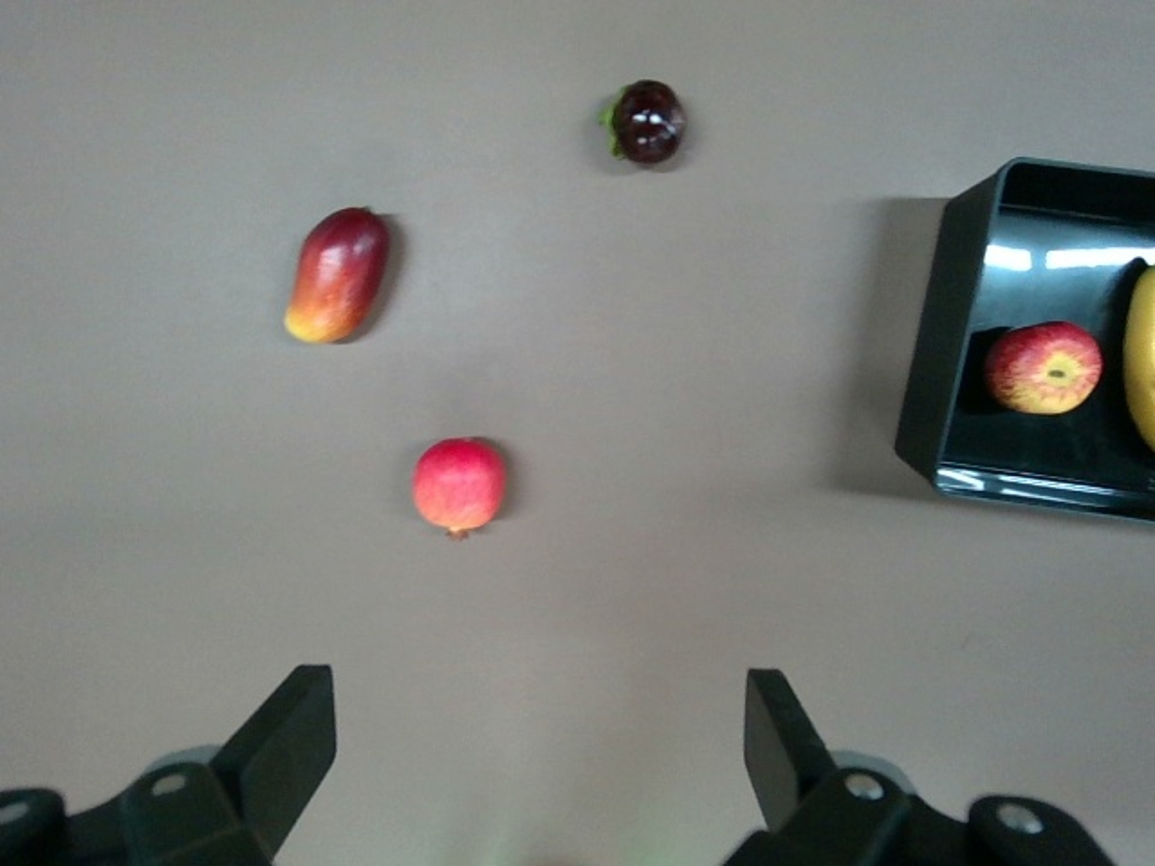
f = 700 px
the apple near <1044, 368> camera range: 531mm
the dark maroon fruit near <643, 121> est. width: 57mm
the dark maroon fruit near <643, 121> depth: 528mm
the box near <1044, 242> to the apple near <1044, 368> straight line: 123mm
